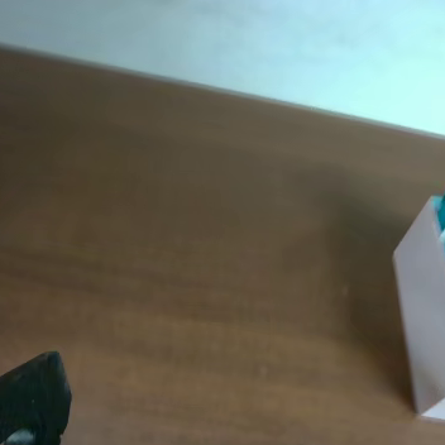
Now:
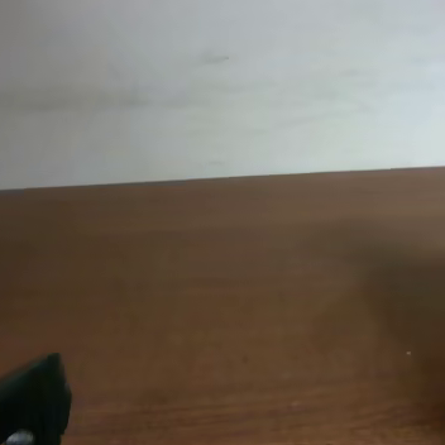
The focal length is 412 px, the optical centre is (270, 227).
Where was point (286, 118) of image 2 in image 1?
[305, 52]
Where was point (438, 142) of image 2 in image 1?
[432, 110]
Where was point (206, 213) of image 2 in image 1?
[213, 125]
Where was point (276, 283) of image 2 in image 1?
[260, 209]
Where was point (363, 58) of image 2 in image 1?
[391, 16]
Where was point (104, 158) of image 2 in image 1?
[126, 43]
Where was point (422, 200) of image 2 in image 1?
[400, 162]
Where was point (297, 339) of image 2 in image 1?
[266, 259]
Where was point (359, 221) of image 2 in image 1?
[341, 169]
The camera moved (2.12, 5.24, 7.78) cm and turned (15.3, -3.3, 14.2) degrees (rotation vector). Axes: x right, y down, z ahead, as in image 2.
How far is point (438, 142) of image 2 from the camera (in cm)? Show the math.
Match in image 1: (432, 110)
Lens distortion: small
With the camera's turn undone = (432, 110) rotated by (-15.3, 3.3, -14.2) degrees = (431, 183)
Shift in y = 183 - 142 = 41 px
Pixels from centre = 183 - 227 = -44 px
Depth = (focal length * move down - pixels from centre * move ahead) / shift = (412 * 5.24 - (-44) * 7.78) / 41 = (2158.88 - (-342.32)) / 41 = 2501.2 / 41 = 61.0 cm
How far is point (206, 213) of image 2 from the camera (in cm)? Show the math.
Match in image 1: (213, 125)
Lens distortion: small
With the camera's turn undone = (213, 125) rotated by (-15.3, 3.3, -14.2) degrees = (229, 250)
Shift in y = 250 - 213 = 37 px
Pixels from centre = 250 - 227 = 23 px
Depth = (focal length * move down - pixels from centre * move ahead) / shift = (412 * 5.24 - 23 * 7.78) / 37 = (2158.88 - 178.94) / 37 = 1979.94 / 37 = 53.5 cm
